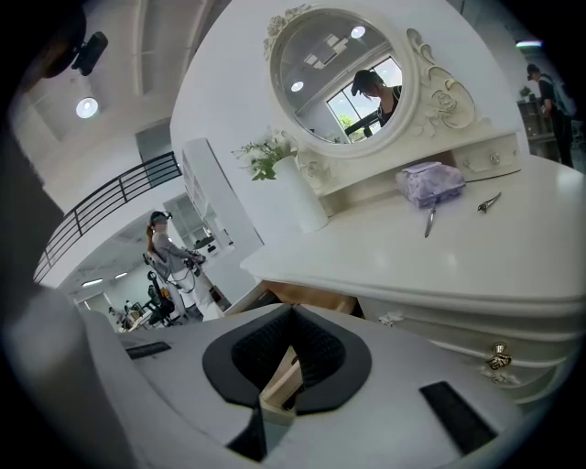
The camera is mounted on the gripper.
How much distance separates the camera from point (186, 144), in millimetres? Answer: ~991 mm.
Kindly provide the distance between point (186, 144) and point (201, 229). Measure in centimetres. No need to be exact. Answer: ~270 cm.
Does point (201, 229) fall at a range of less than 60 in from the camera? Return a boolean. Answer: False
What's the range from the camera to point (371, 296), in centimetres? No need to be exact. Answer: ~14 cm.
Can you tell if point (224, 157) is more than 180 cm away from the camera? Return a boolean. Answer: False
